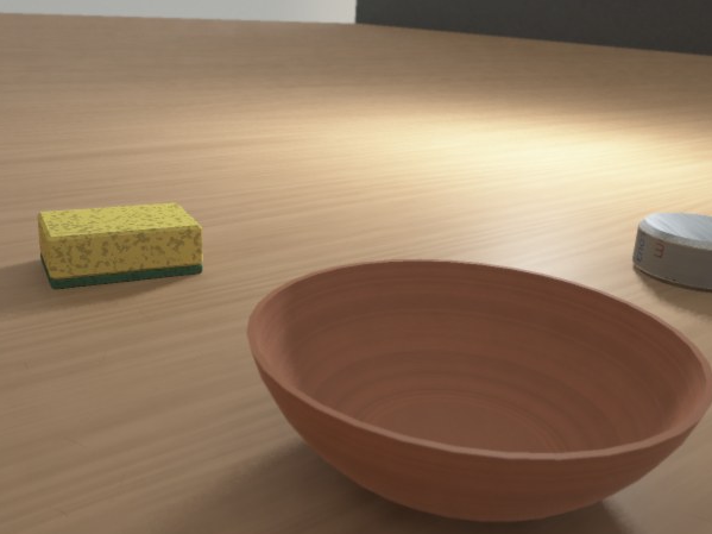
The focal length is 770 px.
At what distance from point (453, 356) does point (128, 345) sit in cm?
16.5

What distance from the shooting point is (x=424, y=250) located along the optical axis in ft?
1.878

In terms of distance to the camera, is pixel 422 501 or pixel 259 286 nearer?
pixel 422 501

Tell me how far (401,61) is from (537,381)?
2.129m

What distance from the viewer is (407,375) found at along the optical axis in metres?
0.358

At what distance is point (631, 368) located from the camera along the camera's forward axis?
324 millimetres

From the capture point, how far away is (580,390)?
1.104 ft

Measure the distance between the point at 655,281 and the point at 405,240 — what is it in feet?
0.593

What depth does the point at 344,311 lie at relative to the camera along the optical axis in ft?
1.172

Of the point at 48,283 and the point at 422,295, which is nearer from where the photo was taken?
the point at 422,295

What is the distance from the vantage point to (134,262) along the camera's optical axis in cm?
47.3

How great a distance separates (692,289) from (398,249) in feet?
0.667

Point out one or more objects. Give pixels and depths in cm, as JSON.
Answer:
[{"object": "sponge", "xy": [118, 244], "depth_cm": 46.4}, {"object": "bowl", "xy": [477, 384], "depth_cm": 35.8}, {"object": "can", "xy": [700, 252], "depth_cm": 51.1}]

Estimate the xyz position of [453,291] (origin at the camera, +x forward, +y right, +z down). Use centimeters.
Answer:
(37.6, 4.8, 1.2)

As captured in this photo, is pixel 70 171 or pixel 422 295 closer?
pixel 422 295

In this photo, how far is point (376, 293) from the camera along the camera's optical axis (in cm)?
36.8

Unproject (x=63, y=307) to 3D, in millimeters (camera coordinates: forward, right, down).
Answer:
(432, -167, 23)

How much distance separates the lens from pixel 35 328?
0.403 m
